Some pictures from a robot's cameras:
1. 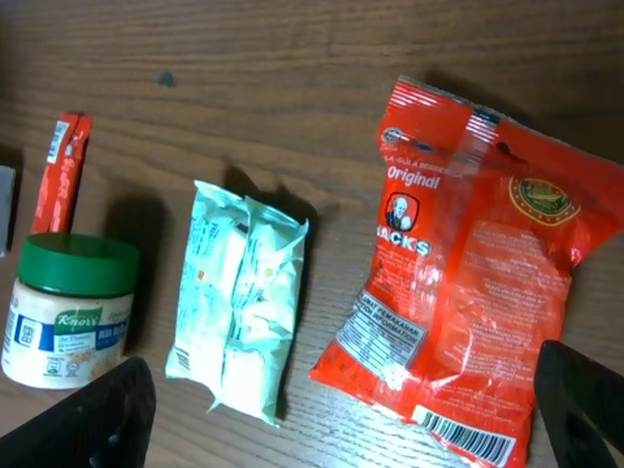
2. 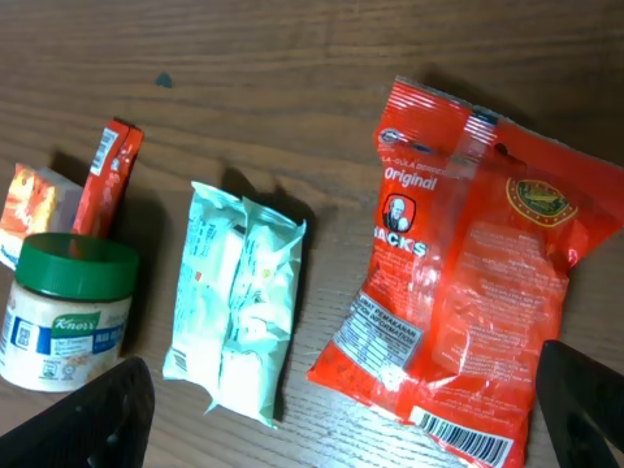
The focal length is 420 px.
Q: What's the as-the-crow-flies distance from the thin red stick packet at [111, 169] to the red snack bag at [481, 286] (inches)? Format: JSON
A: {"answer_in": 10.1}
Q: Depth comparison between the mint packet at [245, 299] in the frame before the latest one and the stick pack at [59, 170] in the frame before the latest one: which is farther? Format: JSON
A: {"answer": "stick pack"}
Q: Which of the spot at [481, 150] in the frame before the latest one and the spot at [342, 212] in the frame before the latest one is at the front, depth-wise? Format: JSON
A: {"answer": "spot at [481, 150] in the frame before the latest one"}
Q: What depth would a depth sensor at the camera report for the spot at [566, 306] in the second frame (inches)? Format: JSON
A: {"answer_in": 7.3}
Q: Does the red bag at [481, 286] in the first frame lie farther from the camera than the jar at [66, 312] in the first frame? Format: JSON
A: {"answer": false}
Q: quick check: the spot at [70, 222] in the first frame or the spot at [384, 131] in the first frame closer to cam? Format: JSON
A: {"answer": "spot at [384, 131] in the first frame"}
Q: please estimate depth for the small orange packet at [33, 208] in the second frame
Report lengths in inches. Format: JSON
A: {"answer_in": 12.1}
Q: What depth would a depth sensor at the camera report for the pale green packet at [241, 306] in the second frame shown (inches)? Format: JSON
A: {"answer_in": 9.3}
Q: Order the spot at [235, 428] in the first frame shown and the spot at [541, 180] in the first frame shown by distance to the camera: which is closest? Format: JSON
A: {"answer": "spot at [541, 180] in the first frame shown"}
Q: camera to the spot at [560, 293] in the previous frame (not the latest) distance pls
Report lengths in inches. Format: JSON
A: {"answer_in": 6.2}
